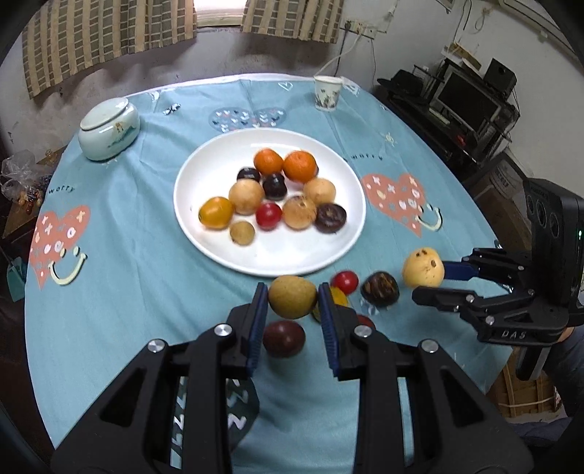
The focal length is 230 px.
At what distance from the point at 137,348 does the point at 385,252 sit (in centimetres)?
33.1

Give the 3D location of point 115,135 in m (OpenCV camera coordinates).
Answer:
(-0.305, -0.166, 0.271)

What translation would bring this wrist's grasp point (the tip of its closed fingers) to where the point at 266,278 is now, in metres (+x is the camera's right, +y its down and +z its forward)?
(-0.027, 0.017, 0.111)

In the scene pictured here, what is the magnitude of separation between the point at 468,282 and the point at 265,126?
47.9 centimetres

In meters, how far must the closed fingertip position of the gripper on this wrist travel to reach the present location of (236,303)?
0.116

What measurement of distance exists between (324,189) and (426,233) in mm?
201

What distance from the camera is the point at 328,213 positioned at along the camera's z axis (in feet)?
0.916

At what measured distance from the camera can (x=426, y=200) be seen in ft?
1.238

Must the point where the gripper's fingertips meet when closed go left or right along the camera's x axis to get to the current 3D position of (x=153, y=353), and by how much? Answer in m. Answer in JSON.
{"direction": "left", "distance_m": 0.048}

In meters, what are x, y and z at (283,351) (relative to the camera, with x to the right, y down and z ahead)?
(-0.008, 0.108, 0.181)

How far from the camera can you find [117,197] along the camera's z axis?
0.257m

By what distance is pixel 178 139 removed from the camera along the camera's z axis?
0.345 meters

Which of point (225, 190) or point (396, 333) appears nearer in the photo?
point (396, 333)

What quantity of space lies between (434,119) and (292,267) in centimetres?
118.5

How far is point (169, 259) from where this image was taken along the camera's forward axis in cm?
23.1

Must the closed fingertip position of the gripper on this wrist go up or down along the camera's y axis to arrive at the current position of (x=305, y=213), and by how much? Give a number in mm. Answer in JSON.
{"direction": "up", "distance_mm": 55}

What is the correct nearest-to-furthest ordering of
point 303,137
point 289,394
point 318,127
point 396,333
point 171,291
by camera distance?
1. point 289,394
2. point 171,291
3. point 396,333
4. point 303,137
5. point 318,127

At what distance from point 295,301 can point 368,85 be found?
1494 millimetres

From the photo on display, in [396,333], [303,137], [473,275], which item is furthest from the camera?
[303,137]

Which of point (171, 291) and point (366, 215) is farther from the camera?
point (366, 215)

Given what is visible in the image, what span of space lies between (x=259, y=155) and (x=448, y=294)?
273mm

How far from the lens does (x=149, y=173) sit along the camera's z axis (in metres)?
0.291

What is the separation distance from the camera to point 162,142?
33.6 centimetres

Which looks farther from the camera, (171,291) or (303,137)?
(303,137)

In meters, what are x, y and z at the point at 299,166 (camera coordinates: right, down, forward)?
(0.011, -0.084, 0.283)

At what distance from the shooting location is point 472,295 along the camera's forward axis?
12.3 centimetres

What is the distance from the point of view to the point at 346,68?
1.004 m
